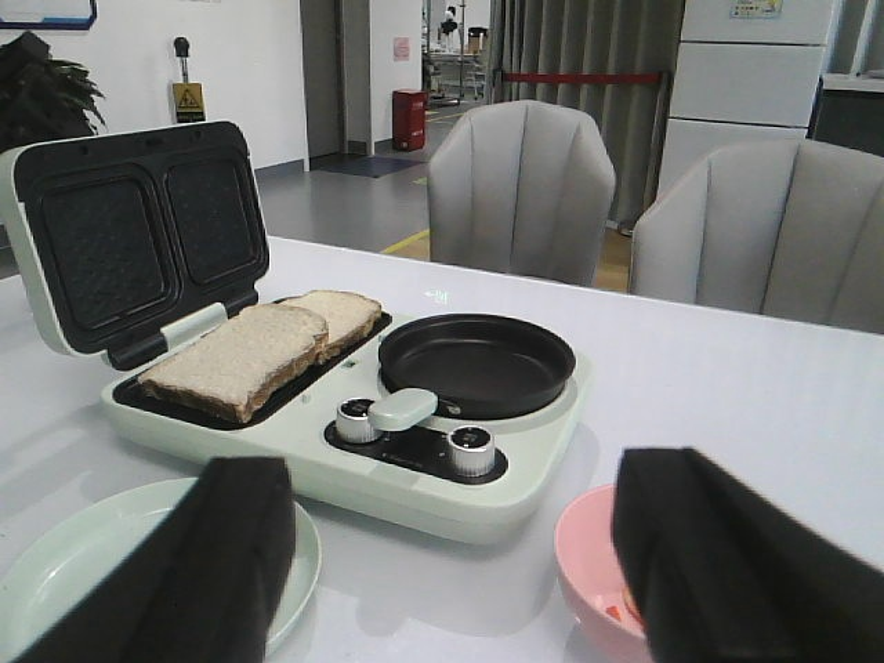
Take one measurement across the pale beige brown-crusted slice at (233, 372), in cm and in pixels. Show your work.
Physical size ≈ 13.2 cm
Opposite edges: (184, 404), (322, 317)
Size in the image = √((322 - 184)² + (404 - 317)²) = 163 px
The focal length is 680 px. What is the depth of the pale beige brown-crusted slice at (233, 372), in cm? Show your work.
Distance = focal length × physical size / size in the image = 680 × 13.2 / 163 = 55.1 cm
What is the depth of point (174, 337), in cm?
60.9
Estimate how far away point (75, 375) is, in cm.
68.1
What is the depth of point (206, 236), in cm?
65.6
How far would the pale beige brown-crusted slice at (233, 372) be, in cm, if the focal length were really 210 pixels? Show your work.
Distance = focal length × physical size / size in the image = 210 × 13.2 / 163 = 17.0 cm
